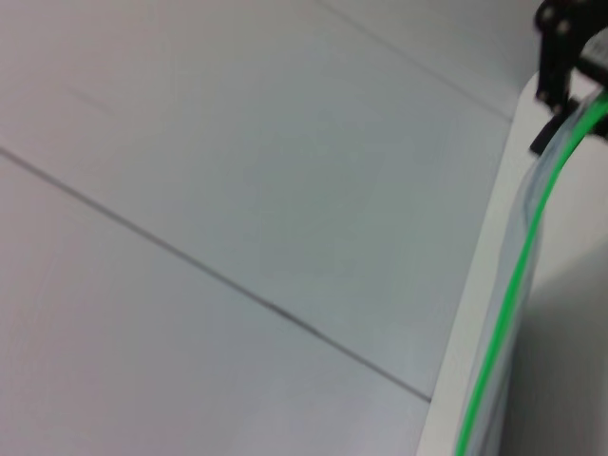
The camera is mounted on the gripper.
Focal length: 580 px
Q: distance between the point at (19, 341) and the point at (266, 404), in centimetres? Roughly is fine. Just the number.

17

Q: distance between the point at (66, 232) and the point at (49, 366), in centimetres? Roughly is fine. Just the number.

10

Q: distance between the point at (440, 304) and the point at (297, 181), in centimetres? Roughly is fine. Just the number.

16

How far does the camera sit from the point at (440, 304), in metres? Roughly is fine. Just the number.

0.50

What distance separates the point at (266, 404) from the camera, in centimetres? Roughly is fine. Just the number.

41

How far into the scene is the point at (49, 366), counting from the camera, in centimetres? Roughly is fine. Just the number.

38

